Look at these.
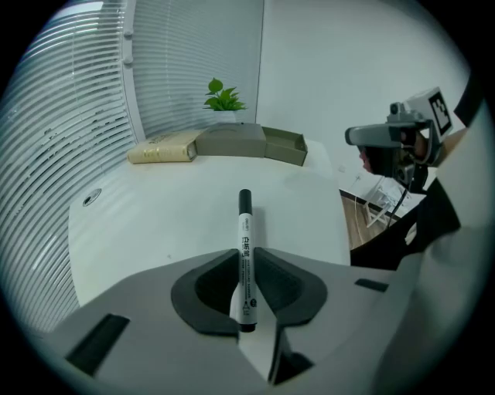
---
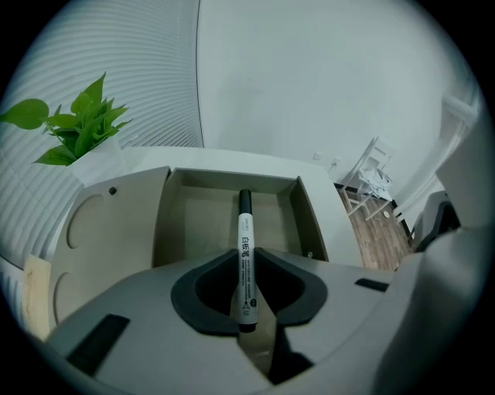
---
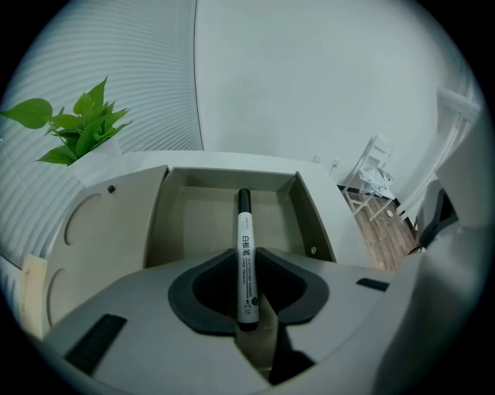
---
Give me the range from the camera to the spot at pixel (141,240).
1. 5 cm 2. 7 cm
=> 2.
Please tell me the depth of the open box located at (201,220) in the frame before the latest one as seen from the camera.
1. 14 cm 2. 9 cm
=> 1.
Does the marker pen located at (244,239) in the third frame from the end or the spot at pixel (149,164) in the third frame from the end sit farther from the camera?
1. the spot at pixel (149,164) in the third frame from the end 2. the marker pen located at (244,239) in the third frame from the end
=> 1.
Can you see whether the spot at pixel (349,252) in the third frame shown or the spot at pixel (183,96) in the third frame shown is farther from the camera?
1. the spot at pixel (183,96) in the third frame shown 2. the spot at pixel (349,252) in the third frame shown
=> 1.
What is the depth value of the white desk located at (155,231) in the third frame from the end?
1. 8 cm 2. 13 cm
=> 2.
